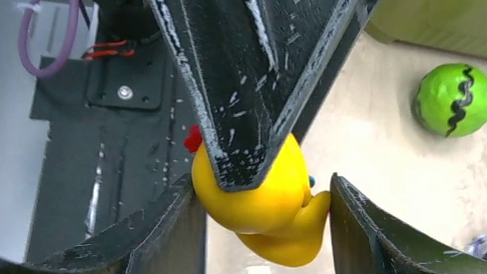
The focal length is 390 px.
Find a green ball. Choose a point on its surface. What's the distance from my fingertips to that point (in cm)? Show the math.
Where the fingertips would meet: at (265, 183), depth ~ 14.9 cm
Green ball: at (455, 100), depth ~ 40.5 cm
Forward = object depth - fingertip depth = 40.5 - 14.9 = 25.6 cm
Right of the fingertips ~ 19.4 cm
Down from the fingertips ~ -5.5 cm
Straight-line distance = sqrt(forward**2 + right**2 + down**2) = sqrt(25.6**2 + 19.4**2 + (-5.5)**2) = 32.6 cm
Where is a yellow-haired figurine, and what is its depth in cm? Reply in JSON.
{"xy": [277, 219], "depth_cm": 12.4}
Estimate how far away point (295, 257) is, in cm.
14.2
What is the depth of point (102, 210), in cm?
34.5
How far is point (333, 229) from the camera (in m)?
0.136
